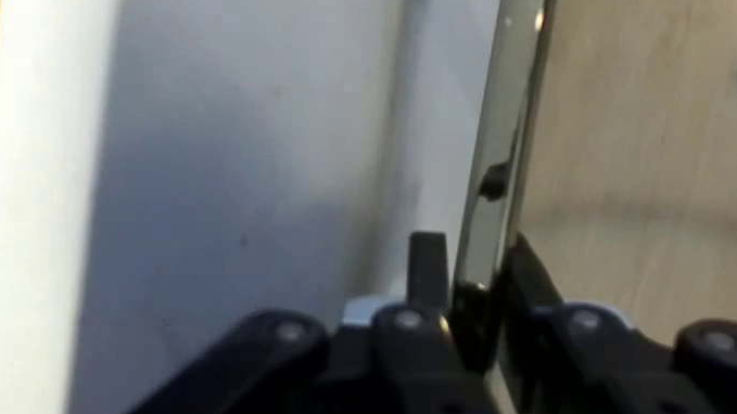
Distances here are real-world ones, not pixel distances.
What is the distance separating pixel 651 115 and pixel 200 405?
2.832ft

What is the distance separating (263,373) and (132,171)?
0.114 ft

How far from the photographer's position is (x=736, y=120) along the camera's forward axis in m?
0.859

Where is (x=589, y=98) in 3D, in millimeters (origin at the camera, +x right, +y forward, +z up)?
(248, 916, 123)

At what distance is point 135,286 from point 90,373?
0.014 meters

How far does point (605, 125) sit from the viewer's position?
0.910 meters

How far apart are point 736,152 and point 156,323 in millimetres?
847

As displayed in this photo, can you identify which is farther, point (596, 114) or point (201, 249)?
point (596, 114)

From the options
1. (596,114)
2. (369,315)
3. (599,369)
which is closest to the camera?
(599,369)

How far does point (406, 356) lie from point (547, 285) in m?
0.039

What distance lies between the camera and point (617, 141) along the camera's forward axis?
2.969ft

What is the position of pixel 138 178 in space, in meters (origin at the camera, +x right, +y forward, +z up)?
(-0.034, 0.115, 0.004)

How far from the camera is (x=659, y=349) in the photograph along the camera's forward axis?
0.405ft

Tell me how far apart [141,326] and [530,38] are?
3.45 inches

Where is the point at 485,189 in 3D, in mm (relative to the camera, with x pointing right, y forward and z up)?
(22, 154, 3)

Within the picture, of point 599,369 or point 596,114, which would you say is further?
point 596,114

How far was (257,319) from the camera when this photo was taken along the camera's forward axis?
12.5 centimetres

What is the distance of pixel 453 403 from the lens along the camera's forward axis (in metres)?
0.099

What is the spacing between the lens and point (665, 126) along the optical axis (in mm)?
885

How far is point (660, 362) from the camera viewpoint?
121 mm

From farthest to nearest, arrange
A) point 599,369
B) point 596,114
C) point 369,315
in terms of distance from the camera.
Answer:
point 596,114 > point 369,315 > point 599,369

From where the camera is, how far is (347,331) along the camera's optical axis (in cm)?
12.6
